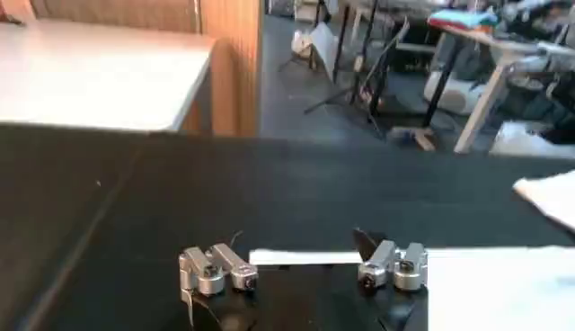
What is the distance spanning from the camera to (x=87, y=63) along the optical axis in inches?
24.27

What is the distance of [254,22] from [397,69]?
11.304ft

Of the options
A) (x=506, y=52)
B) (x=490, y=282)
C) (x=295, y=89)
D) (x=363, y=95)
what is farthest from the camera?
(x=295, y=89)

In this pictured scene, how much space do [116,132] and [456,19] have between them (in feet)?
5.944

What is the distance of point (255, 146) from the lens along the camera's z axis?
41.4 cm

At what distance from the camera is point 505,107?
294.8 cm

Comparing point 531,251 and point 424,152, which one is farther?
point 424,152

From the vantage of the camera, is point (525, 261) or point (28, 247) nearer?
point (28, 247)

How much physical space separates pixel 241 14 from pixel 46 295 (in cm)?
74.8

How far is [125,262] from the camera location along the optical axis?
25.0 cm

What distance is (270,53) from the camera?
3.753 metres

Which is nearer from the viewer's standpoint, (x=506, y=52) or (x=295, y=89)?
(x=506, y=52)

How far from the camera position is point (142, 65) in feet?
2.100

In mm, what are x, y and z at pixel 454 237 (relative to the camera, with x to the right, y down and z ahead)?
(181, 77, 316)

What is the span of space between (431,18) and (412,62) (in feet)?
7.412

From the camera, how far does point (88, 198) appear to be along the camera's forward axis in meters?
0.304

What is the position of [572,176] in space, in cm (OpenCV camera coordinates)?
(42.5, 1.6, 43.7)

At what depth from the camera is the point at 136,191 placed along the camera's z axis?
32.0cm

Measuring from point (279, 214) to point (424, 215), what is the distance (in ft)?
0.550

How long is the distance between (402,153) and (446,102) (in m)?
2.607

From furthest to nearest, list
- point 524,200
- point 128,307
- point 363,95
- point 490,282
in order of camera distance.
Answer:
1. point 363,95
2. point 524,200
3. point 490,282
4. point 128,307

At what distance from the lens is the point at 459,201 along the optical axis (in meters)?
0.366

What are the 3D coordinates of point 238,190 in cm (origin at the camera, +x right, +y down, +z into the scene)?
(-5.3, 2.8, 33.9)
